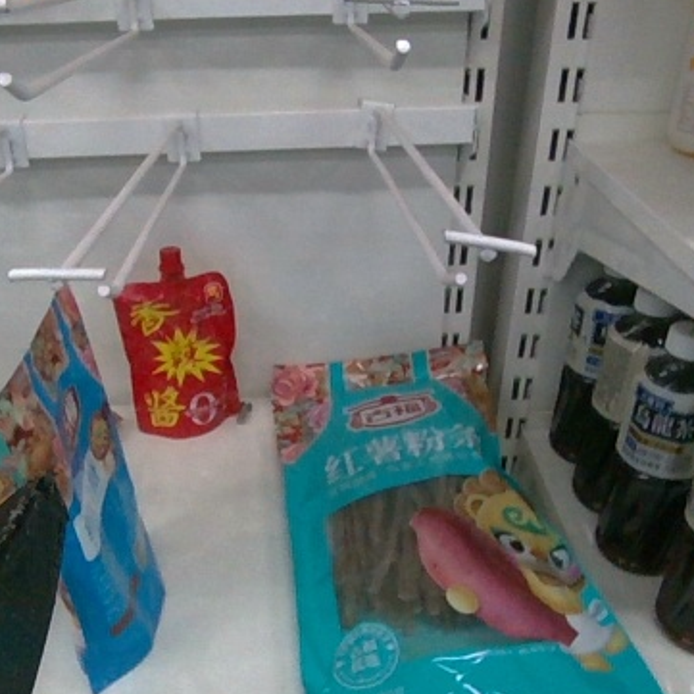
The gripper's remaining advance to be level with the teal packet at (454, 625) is 23.1 centimeters.
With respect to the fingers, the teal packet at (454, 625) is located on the right.
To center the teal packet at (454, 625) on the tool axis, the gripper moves 8.2 centimeters to the right and 31.2 centimeters down.
